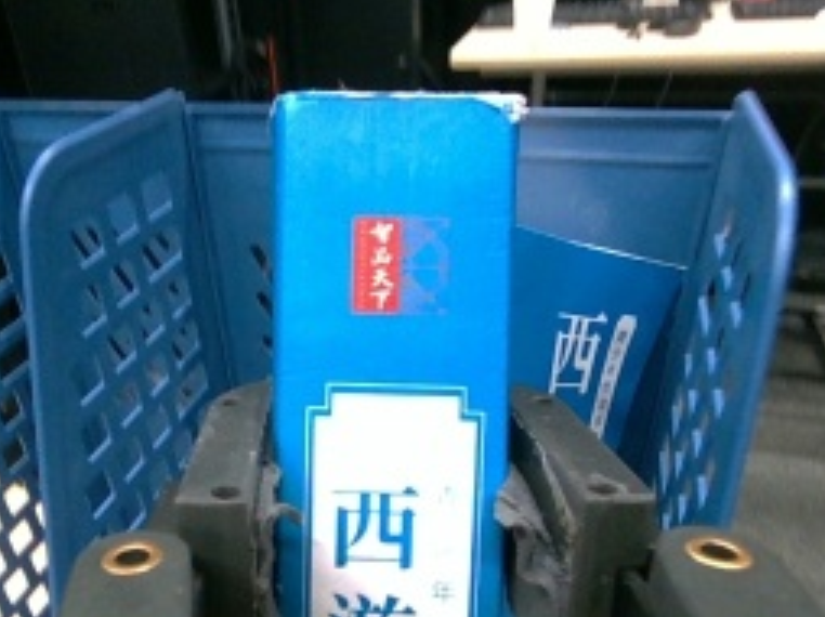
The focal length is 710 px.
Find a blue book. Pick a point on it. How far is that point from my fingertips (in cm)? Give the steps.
Where the fingertips would meet: at (376, 427), depth ≈ 11.2 cm
Blue book: at (394, 167), depth ≈ 8.6 cm
Ahead = object depth - fingertip depth = 8.6 - 11.2 = -2.6 cm
Right of the fingertips ≈ 0.0 cm
Down from the fingertips ≈ -3.3 cm
Distance = sqrt(ahead^2 + right^2 + down^2) = sqrt((-2.6)^2 + 0.0^2 + (-3.3)^2) = 4.2 cm
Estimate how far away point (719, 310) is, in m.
0.163
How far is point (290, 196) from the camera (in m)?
0.087
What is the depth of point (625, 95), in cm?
161.3
